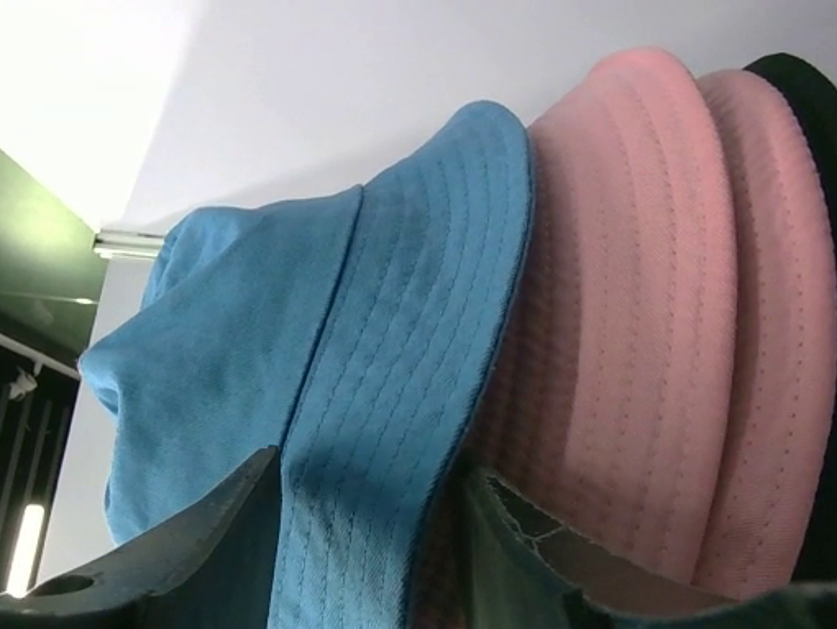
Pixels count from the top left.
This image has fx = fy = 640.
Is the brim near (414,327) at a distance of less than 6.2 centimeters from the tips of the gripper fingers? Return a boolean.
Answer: true
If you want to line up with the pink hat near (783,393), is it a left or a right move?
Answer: Easy: right.
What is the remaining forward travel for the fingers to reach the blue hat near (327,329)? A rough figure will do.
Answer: 3 centimeters or so.
